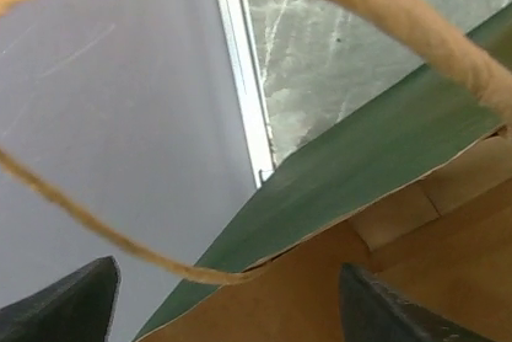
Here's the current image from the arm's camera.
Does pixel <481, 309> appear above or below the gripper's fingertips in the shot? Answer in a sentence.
In the shot, pixel <481, 309> is below the gripper's fingertips.
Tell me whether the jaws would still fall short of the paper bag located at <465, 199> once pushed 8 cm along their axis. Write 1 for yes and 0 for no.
1
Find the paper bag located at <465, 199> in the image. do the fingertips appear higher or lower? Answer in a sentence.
The fingertips are lower in the image.
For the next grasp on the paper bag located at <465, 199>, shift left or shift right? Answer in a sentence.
To grasp the paper bag located at <465, 199>, the jaws have to slide right.
